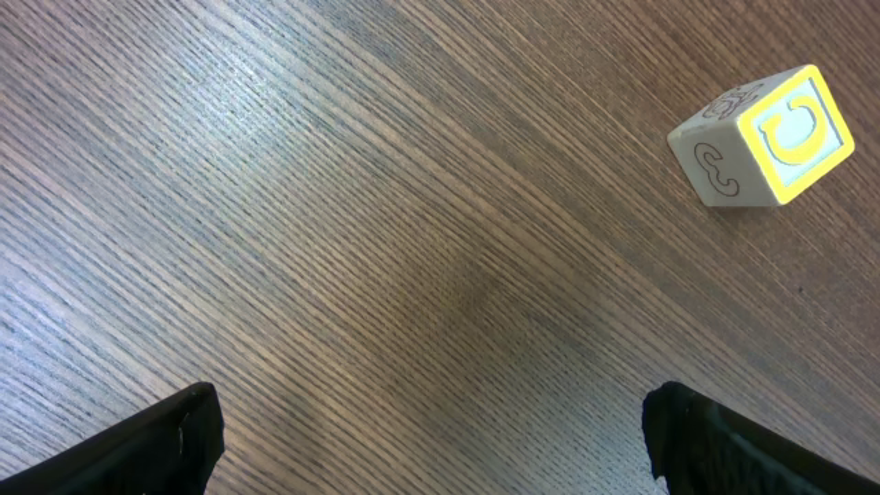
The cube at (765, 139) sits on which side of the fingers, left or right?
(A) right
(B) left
(A) right
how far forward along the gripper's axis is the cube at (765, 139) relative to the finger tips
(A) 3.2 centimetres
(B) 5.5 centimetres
(B) 5.5 centimetres
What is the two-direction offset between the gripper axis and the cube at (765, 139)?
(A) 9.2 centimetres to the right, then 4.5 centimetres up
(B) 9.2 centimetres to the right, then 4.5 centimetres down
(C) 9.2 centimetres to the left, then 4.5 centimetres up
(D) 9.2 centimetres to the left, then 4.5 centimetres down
(A) 9.2 centimetres to the right, then 4.5 centimetres up
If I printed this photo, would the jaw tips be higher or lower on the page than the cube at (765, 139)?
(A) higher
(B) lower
(B) lower
